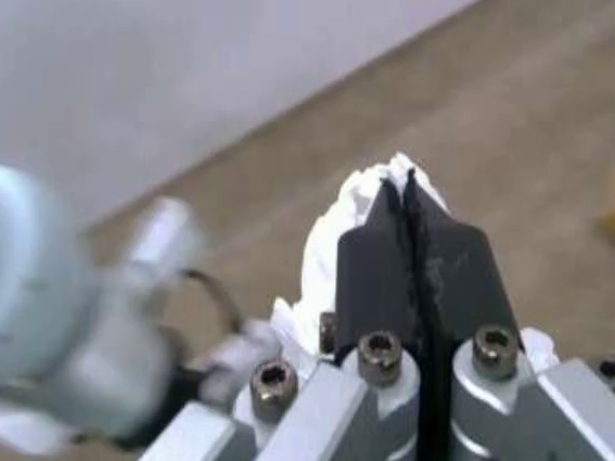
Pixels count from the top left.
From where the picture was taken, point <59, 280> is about 331 millimeters away.
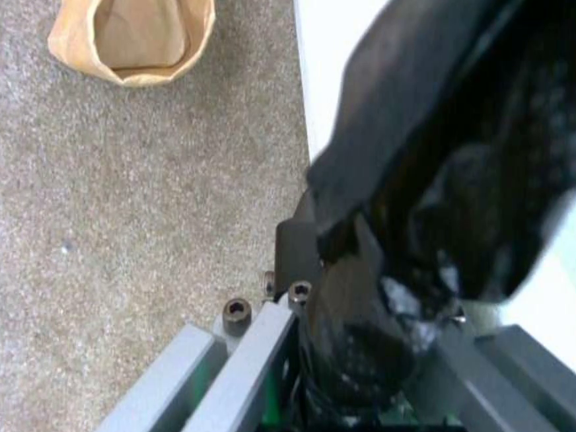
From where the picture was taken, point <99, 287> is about 243 millimeters away.
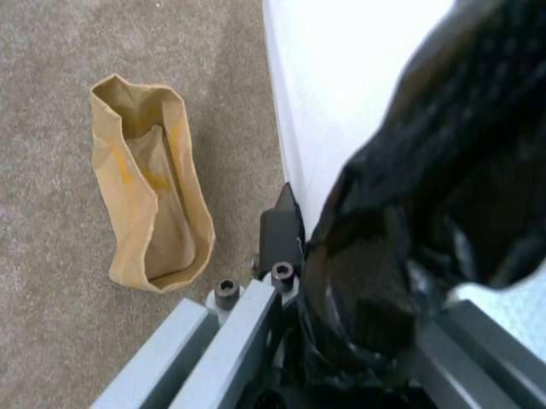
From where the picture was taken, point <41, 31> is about 330 millimeters away.
